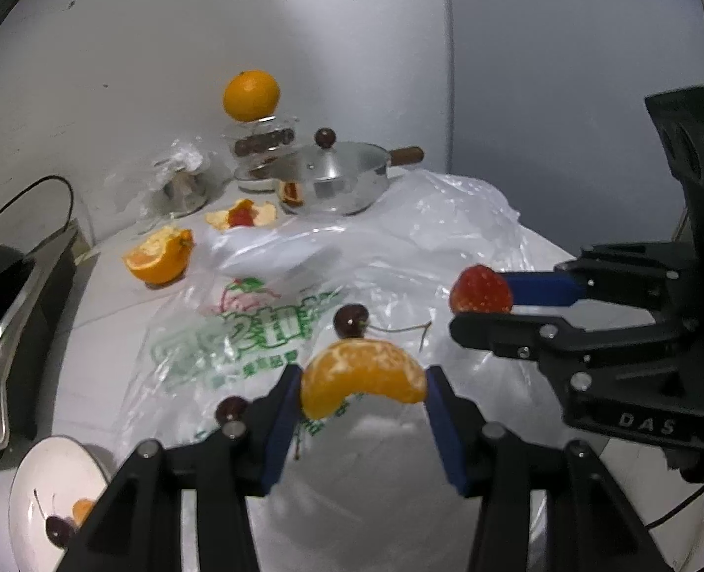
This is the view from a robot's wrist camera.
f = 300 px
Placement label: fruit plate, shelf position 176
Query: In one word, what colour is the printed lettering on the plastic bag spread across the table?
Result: Green
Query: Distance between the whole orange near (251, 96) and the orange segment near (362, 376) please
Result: 17.7 inches.
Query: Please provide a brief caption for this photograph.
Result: Robotic grippers handling fruit on a table
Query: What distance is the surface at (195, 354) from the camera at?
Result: 8.1 inches.
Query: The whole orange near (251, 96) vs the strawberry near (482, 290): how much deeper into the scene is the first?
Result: 9.9 inches.
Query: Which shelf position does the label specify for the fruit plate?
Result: Shelf position 176
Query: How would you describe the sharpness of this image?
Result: The image is somewhat soft and grainy, although the main objects remain recognisable.
